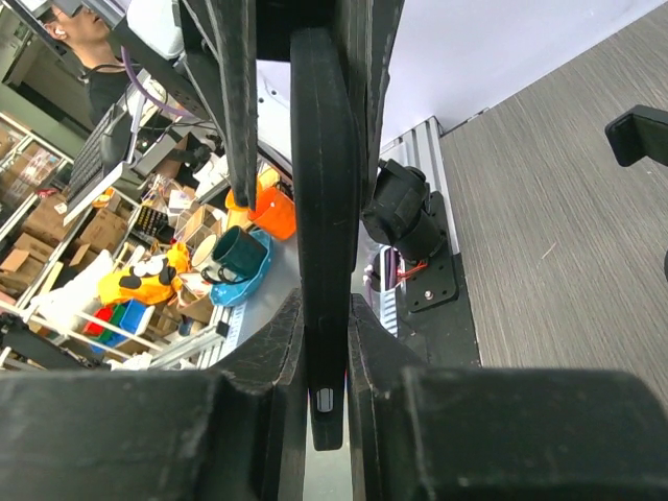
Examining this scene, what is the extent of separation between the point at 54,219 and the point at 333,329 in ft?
12.990

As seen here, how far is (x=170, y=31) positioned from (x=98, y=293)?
2716 mm

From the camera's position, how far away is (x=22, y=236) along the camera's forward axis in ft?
10.198

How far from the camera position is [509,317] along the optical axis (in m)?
0.438

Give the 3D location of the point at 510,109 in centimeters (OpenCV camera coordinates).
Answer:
(27.3, -22.0, 63.3)

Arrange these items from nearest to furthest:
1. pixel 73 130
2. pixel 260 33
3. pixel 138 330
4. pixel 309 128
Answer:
pixel 309 128 < pixel 260 33 < pixel 138 330 < pixel 73 130

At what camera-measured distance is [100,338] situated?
8.530 feet

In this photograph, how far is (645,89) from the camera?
48.5cm

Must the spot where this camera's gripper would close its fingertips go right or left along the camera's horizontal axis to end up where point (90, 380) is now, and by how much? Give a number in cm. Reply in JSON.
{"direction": "left", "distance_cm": 1.8}

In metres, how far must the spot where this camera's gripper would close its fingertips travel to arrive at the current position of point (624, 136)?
0.236

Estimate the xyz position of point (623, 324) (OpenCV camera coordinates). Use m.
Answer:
(0.257, 0.066, 0.361)

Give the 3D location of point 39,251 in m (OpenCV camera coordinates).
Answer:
(-2.317, 0.008, 3.160)

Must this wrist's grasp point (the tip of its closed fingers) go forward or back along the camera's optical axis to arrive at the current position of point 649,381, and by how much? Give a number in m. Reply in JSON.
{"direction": "forward", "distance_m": 0.176}

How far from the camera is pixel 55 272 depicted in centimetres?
310.8

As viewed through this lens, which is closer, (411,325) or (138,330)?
(411,325)

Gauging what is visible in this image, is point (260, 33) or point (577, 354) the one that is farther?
point (577, 354)

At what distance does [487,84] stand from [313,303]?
730 mm

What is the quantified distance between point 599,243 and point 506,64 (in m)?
0.398

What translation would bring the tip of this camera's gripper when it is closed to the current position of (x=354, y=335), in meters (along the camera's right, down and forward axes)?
(0.007, 0.003, -0.051)

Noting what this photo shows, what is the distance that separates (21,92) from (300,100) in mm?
5098

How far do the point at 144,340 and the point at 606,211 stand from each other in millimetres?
2700

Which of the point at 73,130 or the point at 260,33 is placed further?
the point at 73,130

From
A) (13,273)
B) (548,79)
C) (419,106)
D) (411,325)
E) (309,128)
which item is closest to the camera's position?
(309,128)

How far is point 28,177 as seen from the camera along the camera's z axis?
11.007 feet

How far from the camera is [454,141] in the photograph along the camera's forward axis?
68.3 centimetres

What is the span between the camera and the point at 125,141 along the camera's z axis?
651 millimetres

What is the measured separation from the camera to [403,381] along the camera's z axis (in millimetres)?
41
